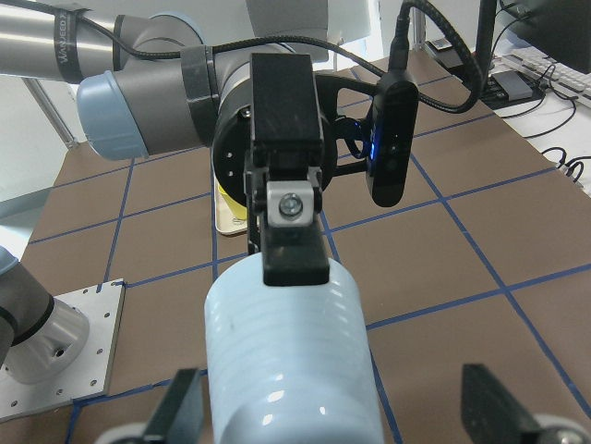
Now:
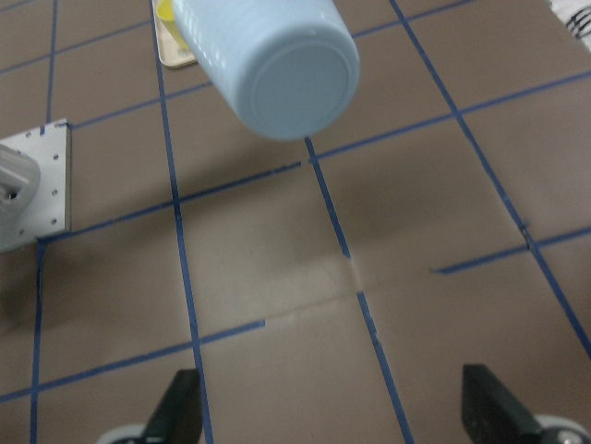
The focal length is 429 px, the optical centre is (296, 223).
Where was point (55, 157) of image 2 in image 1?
[107, 315]
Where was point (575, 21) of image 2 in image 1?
out of view
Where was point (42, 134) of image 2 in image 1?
[98, 292]
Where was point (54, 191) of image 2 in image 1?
[99, 350]
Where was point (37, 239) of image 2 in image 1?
[73, 400]
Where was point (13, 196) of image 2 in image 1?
[59, 353]
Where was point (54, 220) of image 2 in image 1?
[94, 381]
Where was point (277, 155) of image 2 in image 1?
hidden
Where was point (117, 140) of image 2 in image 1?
[167, 300]
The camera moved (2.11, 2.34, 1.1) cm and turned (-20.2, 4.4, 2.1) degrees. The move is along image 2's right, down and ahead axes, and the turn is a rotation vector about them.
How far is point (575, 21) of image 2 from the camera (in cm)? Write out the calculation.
Match in image 1: out of view, so can't triangulate
Estimated depth: about 73.5 cm
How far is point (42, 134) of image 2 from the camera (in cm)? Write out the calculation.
Match in image 1: (98, 292)
Lens distortion: small
Without the rotation = (98, 292) rotated by (20.2, -4.4, -2.1) degrees = (56, 147)
Shift in x = 56 - 42 = 14 px
Pixels from centre = 56 - 296 = -240 px
Depth = (focal length * move right - pixels from centre * move ahead) / shift = (429 * 2.11 - (-240) * 1.1) / 14 = (905.19 - (-264)) / 14 = 1169.19 / 14 = 83.5 cm
